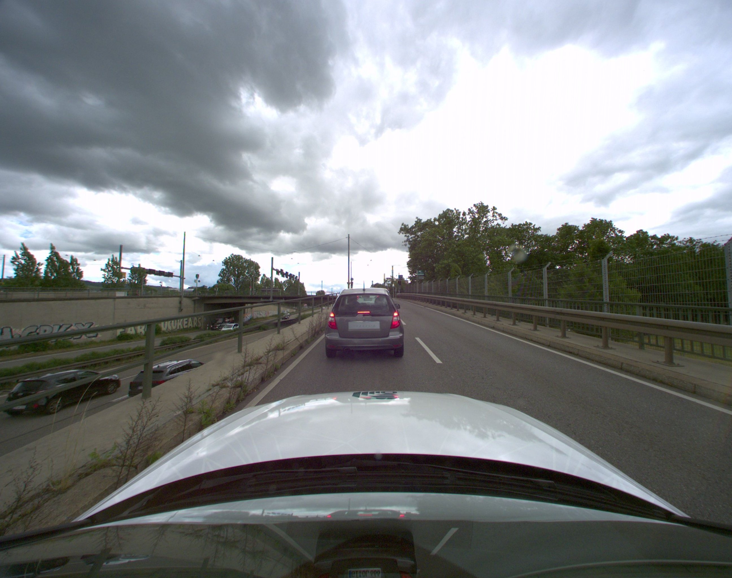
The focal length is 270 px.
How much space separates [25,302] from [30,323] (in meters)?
2.06

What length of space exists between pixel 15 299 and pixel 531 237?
7764 centimetres

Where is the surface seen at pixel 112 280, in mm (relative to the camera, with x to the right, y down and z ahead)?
(-45841, -1162, 48609)

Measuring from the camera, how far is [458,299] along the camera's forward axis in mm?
16672

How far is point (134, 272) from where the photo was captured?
5410 cm

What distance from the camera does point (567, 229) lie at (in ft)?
199

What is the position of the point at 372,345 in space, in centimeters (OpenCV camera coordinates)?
(3, 122, 581)

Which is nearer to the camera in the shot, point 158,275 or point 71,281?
point 71,281

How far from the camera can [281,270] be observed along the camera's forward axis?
60.2 meters

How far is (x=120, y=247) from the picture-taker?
57.2 metres

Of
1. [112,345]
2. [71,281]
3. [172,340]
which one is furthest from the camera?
[71,281]

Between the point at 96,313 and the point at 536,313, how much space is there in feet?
155

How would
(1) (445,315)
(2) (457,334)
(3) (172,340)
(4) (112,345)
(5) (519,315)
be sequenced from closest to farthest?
(2) (457,334) → (5) (519,315) → (1) (445,315) → (3) (172,340) → (4) (112,345)

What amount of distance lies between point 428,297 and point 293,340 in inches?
733

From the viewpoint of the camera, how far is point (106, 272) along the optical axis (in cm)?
4826

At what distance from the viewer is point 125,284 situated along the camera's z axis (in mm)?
52692

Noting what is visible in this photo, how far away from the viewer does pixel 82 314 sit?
107ft

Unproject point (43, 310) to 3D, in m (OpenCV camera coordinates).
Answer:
(-34.33, 2.41, 28.68)

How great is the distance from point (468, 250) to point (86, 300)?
151 ft

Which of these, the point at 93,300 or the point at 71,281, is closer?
the point at 93,300

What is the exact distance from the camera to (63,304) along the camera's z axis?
30609 mm

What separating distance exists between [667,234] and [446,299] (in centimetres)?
6712

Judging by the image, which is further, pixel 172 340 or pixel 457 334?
pixel 172 340
